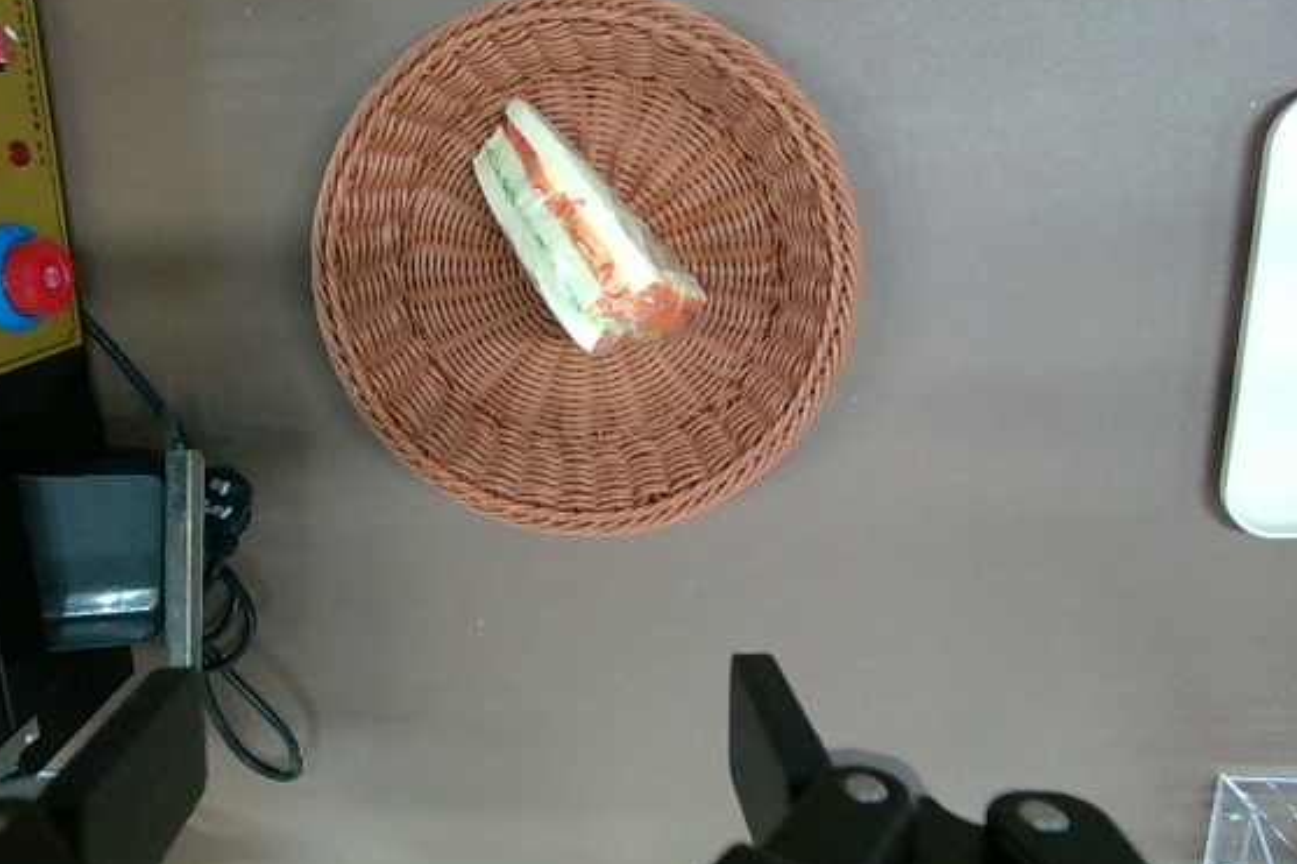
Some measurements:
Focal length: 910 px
**Question:** If told to leave out the narrower object, which of the basket @ 394,378 or the sandwich @ 585,234 would you keep?
**Answer:** the basket

**Question:** With the sandwich @ 585,234 in the right hand and the basket @ 394,378 in the left, each pinched across its width, which hand has the larger gap between its fingers, right arm or left arm?
**Answer:** left arm

